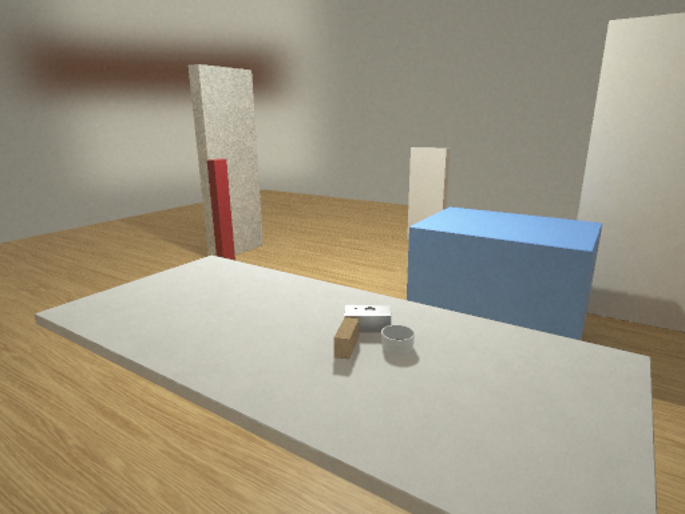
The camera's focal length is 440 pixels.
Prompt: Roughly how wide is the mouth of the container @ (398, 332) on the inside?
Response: approximately 65 mm

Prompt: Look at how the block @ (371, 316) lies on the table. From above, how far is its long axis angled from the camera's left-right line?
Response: approximately 3 degrees

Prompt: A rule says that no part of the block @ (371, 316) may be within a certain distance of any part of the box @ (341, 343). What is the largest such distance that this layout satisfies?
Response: approximately 18 mm

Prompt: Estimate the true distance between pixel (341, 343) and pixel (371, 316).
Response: approximately 129 mm

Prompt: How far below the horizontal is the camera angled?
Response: approximately 18 degrees

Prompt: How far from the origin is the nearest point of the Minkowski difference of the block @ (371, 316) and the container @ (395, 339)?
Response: approximately 28 mm

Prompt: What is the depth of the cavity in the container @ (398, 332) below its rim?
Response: approximately 31 mm

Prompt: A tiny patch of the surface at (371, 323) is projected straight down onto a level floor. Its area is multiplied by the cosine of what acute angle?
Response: approximately 88 degrees

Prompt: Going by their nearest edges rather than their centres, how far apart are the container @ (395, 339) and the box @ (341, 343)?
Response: approximately 53 mm

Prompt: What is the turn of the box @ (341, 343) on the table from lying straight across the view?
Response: approximately 77 degrees

